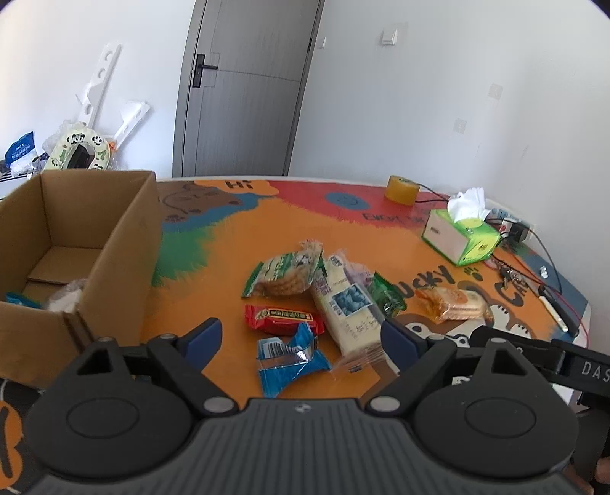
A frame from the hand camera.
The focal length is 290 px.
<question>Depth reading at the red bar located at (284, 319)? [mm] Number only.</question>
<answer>231</answer>
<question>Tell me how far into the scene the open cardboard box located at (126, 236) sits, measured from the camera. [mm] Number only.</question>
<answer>169</answer>
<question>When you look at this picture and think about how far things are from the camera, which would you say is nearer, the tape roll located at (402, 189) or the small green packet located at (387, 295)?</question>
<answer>small green packet</answer>
